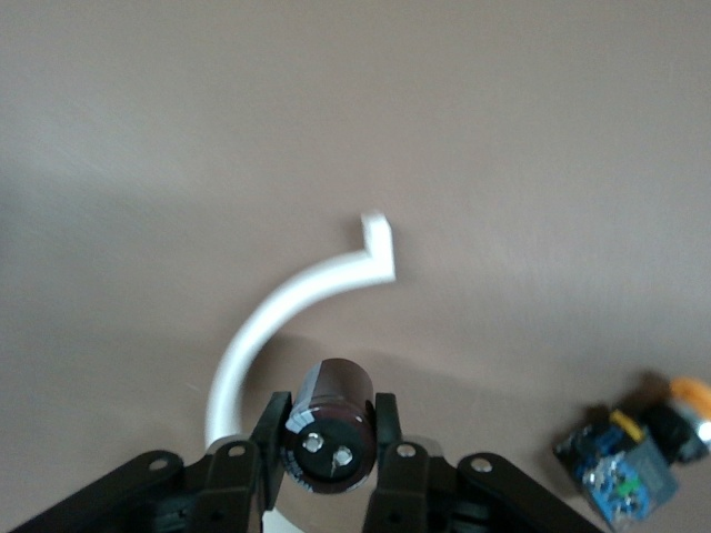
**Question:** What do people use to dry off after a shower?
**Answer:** People usually use a towel to dry off after a shower.

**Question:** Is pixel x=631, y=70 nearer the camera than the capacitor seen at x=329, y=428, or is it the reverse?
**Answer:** The capacitor seen at x=329, y=428

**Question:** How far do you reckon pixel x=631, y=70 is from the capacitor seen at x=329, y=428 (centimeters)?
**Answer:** 22.3 centimeters

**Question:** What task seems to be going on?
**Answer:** The gripper seems to be picking up or moving a cylindrical electronic part.

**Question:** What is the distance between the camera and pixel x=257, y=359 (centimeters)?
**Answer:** 20.9 centimeters

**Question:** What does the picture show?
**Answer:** Black gripper jaws hold a dark cylindrical part with two metal terminals above a plain greyish-beige surface, with a curved white object and some electronic parts nearby.

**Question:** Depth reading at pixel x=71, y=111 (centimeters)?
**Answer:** 19.5 centimeters

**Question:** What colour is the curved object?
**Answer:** The curved object is white.

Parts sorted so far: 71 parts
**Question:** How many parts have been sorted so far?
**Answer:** 71 parts have been sorted so far.

